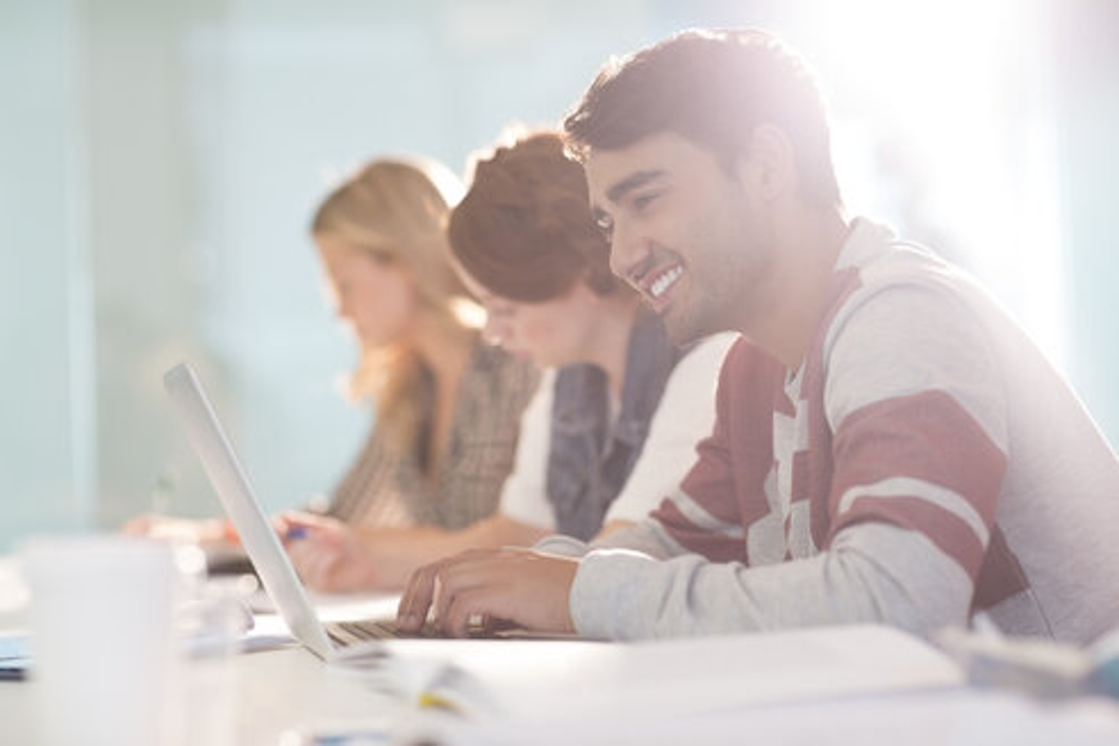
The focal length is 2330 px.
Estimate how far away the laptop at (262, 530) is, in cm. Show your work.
Edges: (163, 374), (371, 640)
True size ≈ 24.0 cm
Apparent size = sqrt((371 - 163)^2 + (640 - 374)^2) = 338 px
Depth = focal length * true size / apparent size = 2330 * 24.0 / 338 = 165.4 cm
